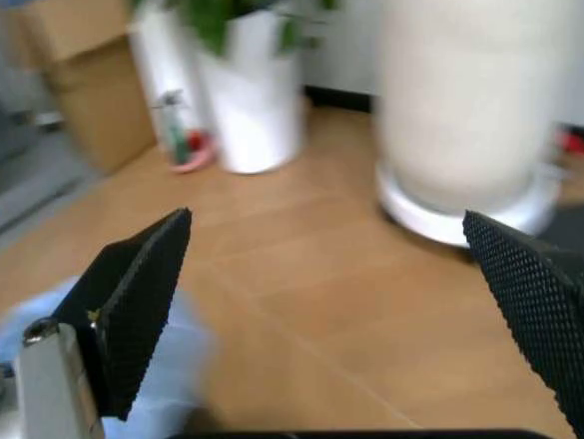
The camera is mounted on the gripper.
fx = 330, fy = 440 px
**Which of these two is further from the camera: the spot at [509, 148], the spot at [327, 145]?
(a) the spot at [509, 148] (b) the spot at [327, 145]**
b

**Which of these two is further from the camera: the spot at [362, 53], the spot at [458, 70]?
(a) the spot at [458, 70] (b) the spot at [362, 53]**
b

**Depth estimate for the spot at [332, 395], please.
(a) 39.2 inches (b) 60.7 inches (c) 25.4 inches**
c

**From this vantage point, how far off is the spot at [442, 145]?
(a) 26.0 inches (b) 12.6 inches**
a

